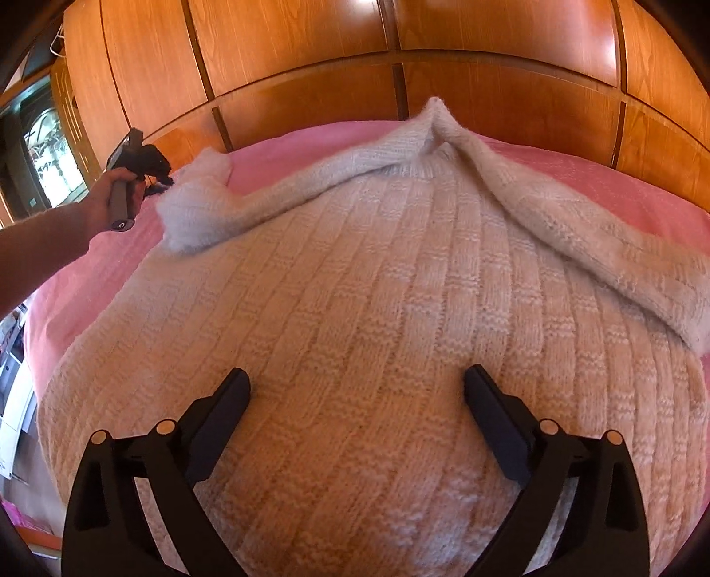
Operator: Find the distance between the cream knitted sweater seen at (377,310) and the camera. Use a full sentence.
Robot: From the viewpoint of this photo, the cream knitted sweater seen at (377,310) is 131 mm away.
